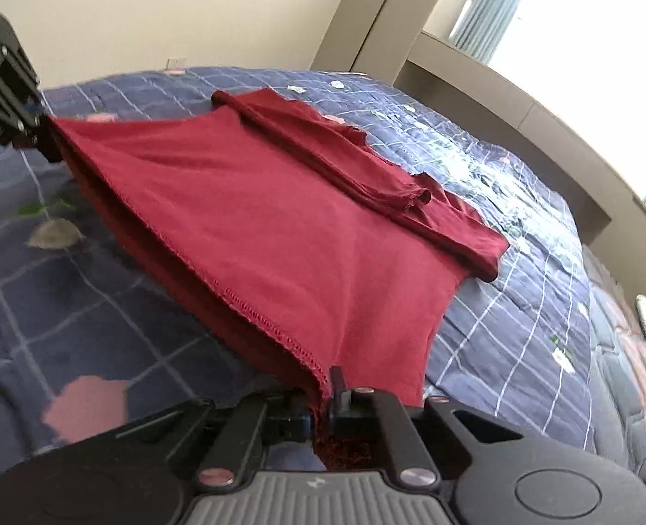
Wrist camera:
line length the surface at (276, 71) to the surface at (454, 133) ... 0.66 m.
depth to the surface at (594, 174) ... 1.29 m.
Euclidean distance the surface at (567, 186) to the surface at (268, 5) ... 1.97 m.
closer to camera (the surface at (415, 103) vs the surface at (567, 186)) ... The surface at (415, 103).
